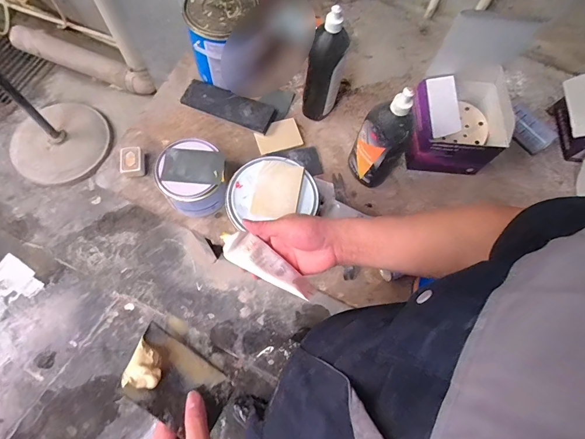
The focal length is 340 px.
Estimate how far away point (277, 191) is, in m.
0.571
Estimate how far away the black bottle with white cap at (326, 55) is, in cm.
69.4
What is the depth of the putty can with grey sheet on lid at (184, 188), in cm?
67.7
